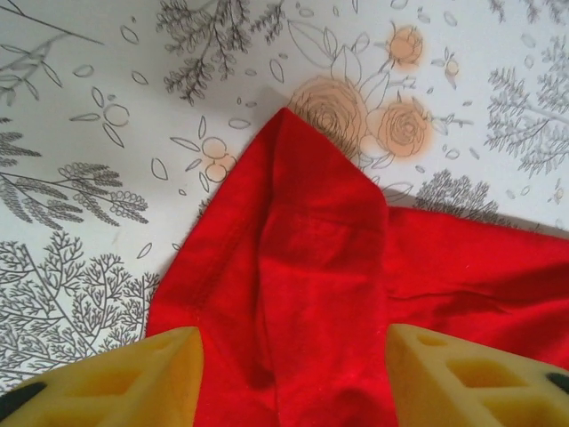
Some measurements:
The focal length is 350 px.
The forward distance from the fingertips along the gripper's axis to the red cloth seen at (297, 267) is 0.05m.
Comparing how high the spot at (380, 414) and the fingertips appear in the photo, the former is lower.
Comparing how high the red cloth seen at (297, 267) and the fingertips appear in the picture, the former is higher.
